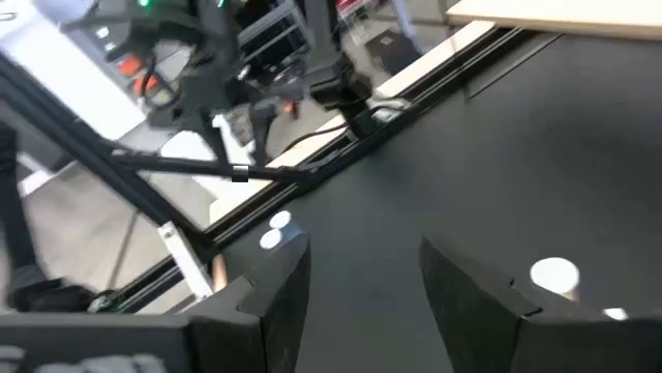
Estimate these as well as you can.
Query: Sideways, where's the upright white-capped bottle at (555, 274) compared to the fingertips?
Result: 152 mm right
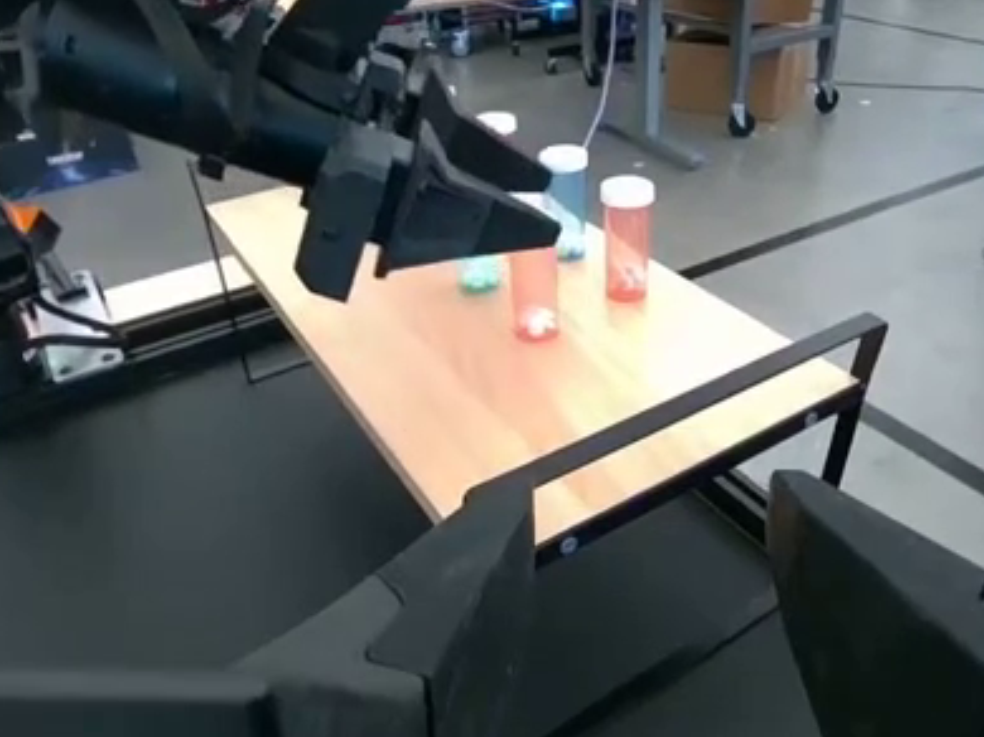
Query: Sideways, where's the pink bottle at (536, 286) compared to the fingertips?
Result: 28 mm left
